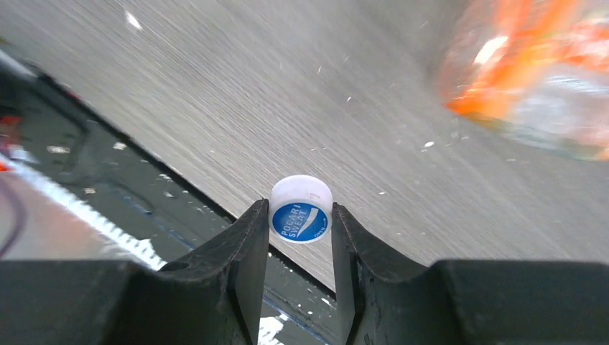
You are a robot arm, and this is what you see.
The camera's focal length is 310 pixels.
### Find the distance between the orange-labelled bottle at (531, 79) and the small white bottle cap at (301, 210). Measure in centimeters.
About 16.4 centimetres

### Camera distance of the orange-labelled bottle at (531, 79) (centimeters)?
About 18.6 centimetres

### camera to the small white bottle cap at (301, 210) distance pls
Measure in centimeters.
About 13.6 centimetres

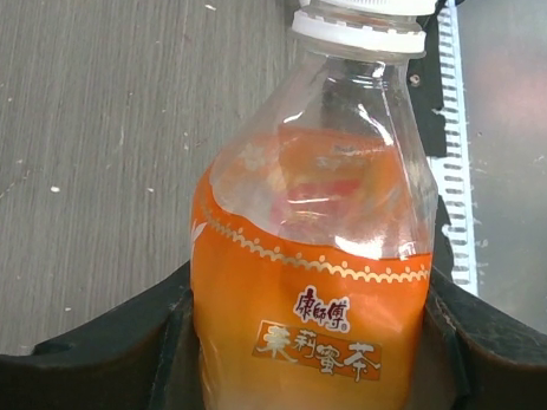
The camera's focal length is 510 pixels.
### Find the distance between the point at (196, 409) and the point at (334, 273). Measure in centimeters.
About 4.1 centimetres

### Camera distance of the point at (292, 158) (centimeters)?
About 10.2 centimetres

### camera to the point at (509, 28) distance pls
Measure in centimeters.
About 48.5 centimetres

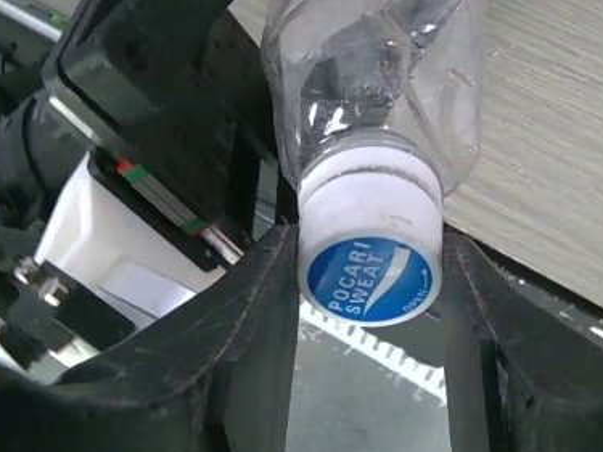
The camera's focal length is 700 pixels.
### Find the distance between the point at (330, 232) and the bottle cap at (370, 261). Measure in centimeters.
About 1.0 centimetres

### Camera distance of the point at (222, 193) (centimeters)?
About 20.4 centimetres

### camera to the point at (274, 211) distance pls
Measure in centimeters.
About 22.5 centimetres

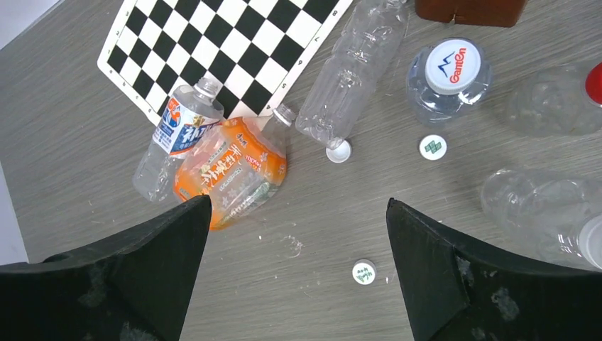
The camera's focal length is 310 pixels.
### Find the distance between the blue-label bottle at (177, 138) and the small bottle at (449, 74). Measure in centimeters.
About 34.4 centimetres

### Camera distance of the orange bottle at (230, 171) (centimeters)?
About 40.3 centimetres

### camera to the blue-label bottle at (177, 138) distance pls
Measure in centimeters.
About 41.3 centimetres

